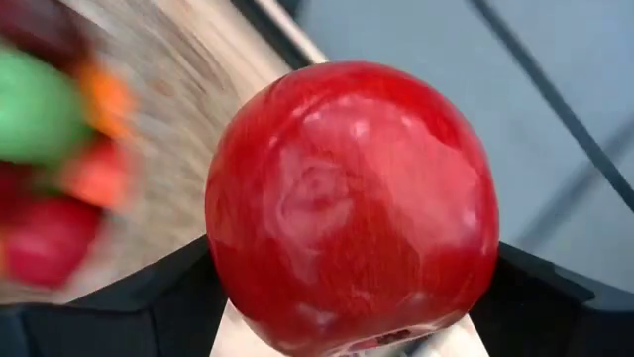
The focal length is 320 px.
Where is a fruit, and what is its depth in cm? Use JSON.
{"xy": [351, 206], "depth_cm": 6.7}
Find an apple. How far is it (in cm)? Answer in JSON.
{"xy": [50, 237], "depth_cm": 26.2}
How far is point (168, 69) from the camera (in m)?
0.351
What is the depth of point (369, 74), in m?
0.074
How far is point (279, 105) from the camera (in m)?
0.071
